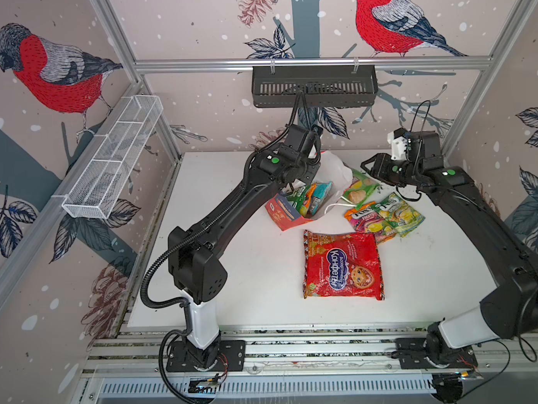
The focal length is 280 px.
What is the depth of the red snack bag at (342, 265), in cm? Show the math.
True size: about 23.4 cm
Opposite edges: (304, 264), (381, 266)
Apparent size = sqrt((381 - 304)^2 + (266 - 264)^2) = 77 px
Distance from the camera = focal length * true size / apparent size = 280 * 23.4 / 77 = 85.1 cm
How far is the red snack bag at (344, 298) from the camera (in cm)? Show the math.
True size: about 23.5 cm
Opposite edges: (303, 298), (385, 299)
Apparent size = sqrt((385 - 303)^2 + (299 - 298)^2) = 82 px
Distance from the camera = focal length * true size / apparent size = 280 * 23.5 / 82 = 80.2 cm
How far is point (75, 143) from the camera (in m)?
0.74
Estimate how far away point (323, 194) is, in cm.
94.4
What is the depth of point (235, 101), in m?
1.09
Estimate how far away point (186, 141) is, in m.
1.23
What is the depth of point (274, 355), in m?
0.76
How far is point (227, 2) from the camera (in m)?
0.83
